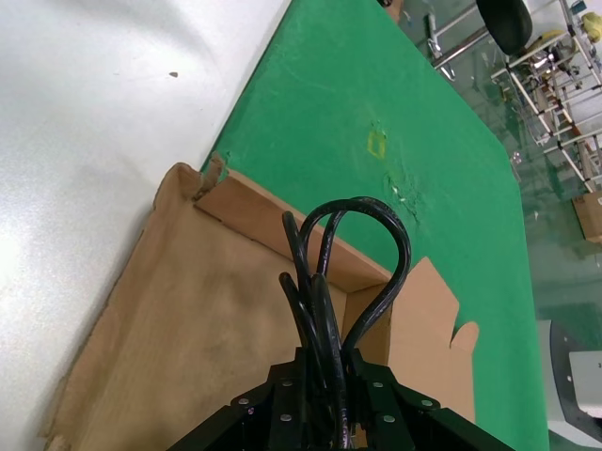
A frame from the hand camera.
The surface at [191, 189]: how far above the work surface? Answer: Its height is 0.030 meters.
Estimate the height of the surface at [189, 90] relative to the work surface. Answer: Its height is 0.000 meters.
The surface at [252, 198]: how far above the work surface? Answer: Its height is 0.053 meters.
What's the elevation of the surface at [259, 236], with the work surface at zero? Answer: Its height is 0.018 meters.
